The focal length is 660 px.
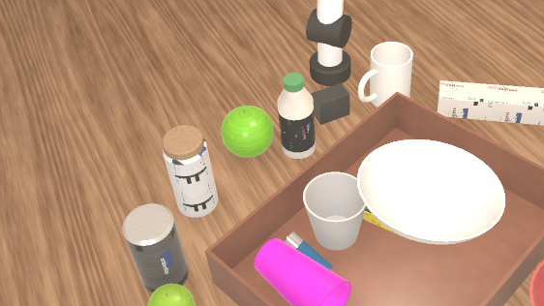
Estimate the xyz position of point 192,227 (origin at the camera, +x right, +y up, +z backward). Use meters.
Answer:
(-0.118, -0.109, -0.978)

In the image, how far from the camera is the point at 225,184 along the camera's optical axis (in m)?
1.030

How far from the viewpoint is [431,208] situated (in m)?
0.890

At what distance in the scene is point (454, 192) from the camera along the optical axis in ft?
2.993

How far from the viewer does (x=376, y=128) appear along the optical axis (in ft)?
3.380

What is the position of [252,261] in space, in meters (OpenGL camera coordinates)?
(-0.028, -0.151, -0.924)

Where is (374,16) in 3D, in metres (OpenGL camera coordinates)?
(0.202, 0.269, -1.298)

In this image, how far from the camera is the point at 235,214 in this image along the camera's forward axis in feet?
3.240

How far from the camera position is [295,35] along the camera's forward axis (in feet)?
4.196

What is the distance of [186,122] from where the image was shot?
1.134m

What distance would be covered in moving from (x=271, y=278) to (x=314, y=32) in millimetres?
446

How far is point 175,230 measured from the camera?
33.31 inches

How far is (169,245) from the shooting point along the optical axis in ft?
2.749
